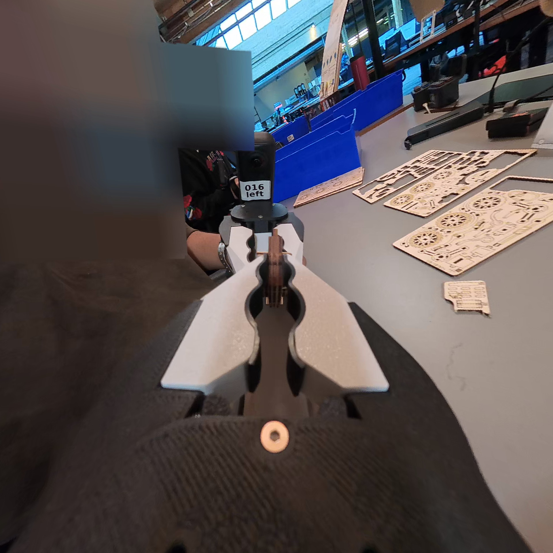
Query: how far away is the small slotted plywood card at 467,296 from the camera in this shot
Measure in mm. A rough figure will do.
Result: 199 millimetres.
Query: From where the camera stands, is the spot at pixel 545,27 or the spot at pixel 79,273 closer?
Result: The spot at pixel 79,273.
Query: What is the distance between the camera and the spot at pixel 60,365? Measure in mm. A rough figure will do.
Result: 182 millimetres.
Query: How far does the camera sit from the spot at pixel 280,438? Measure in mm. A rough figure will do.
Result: 52 millimetres.
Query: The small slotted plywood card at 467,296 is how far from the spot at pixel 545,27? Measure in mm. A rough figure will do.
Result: 2737 millimetres.
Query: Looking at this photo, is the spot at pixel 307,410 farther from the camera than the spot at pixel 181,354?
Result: Yes.
